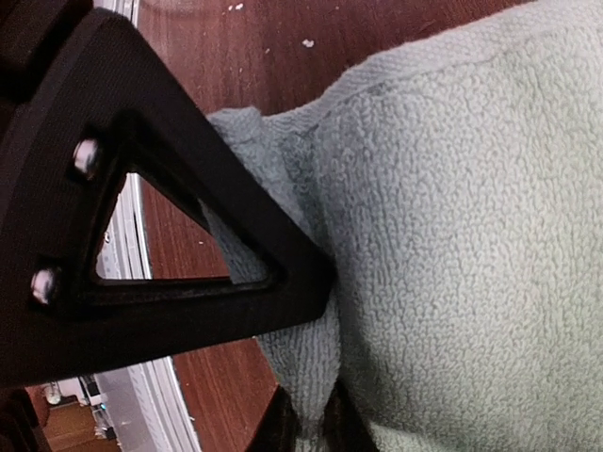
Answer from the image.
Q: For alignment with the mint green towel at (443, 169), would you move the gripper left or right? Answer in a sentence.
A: With the gripper as reference, the mint green towel sits to the right.
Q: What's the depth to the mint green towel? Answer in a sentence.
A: The camera sees the mint green towel at a depth of 5.9 cm.
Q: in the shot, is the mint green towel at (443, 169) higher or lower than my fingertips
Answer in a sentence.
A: The mint green towel at (443, 169) is higher in the shot.
